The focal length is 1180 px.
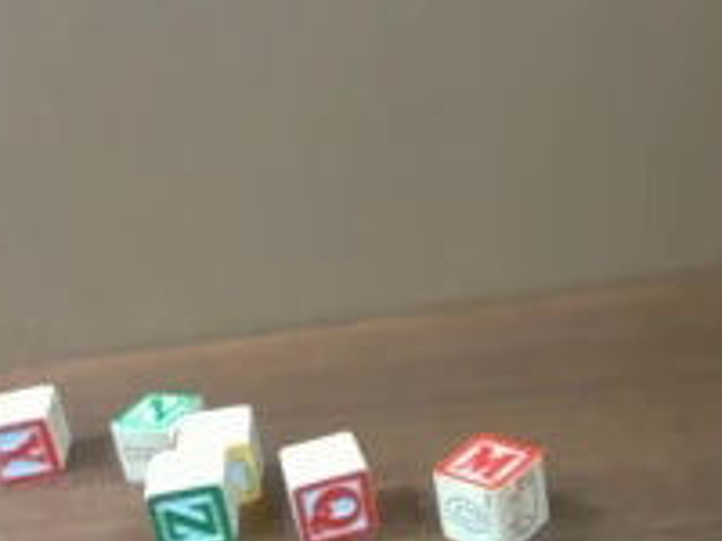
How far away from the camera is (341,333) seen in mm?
629

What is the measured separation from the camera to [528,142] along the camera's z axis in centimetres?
60.5

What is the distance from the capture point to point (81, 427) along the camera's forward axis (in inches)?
22.86

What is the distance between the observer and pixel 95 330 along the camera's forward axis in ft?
2.147

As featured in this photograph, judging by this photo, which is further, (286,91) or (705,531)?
(286,91)

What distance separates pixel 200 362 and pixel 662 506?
0.914 feet

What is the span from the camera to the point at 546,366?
21.75 inches

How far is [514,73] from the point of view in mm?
592

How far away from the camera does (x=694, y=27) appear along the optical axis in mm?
580

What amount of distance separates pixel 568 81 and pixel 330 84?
0.395ft

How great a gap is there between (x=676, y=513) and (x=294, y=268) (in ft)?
0.903

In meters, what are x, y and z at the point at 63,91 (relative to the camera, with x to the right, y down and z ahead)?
(-0.147, -0.089, 0.605)

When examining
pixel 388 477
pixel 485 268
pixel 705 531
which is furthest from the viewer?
pixel 485 268

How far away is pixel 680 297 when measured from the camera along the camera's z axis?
599 mm

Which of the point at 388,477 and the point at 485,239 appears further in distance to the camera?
the point at 485,239

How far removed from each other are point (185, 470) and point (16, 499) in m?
0.106

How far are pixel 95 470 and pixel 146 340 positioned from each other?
0.430 feet

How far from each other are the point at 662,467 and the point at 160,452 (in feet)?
0.693

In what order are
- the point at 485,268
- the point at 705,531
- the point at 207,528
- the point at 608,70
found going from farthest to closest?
1. the point at 485,268
2. the point at 608,70
3. the point at 207,528
4. the point at 705,531

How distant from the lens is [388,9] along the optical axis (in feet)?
1.911

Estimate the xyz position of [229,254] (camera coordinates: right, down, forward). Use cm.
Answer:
(-6.8, -0.8, 63.5)

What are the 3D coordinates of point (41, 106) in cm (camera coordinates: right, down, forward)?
(-15.8, -8.2, 60.8)

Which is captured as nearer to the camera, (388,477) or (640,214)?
(388,477)
